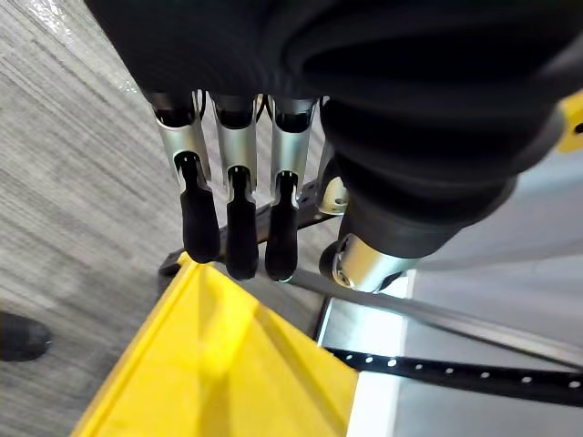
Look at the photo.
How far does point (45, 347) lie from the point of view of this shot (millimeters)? About 454 millimeters.
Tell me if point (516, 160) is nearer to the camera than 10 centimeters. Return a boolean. True
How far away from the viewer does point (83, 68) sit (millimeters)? Point (83, 68) sits about 593 millimeters away.
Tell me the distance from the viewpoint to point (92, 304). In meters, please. 0.518 meters from the camera.
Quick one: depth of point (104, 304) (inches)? I'd estimate 20.9 inches.
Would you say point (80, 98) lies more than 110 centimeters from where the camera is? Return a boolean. False
